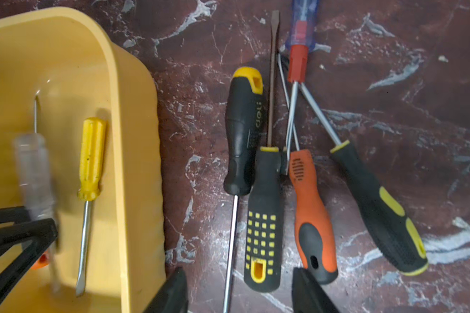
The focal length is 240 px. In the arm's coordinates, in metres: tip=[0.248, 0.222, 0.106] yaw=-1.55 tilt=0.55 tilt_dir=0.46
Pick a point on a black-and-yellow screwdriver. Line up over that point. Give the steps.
Black-and-yellow screwdriver: at (265, 203)
Going straight down, the gripper lands at: (265, 227)
Offset right in the picture ≈ 0.000 m
Offset up in the picture ≈ 0.015 m
Picture right, in the arm's axes = (cos(yaw), sin(yaw)) = (cos(-1.55), sin(-1.55)) = (0.021, -1.000)
Picture up, in the arm's axes = (-sin(yaw), cos(yaw)) = (1.000, 0.021)
Move = offset right * picture right + offset up * picture up = 0.000 * (0.021, -1.000) + 0.015 * (1.000, 0.021) = (0.015, 0.000) m
Goal = tip + move = (0.248, 0.222) + (0.015, 0.000) = (0.263, 0.222) m
Distance to move = sqrt(0.015^2 + 0.000^2) = 0.015 m
Lined up to begin with (within 0.02 m)? 0.015 < 0.02, so yes
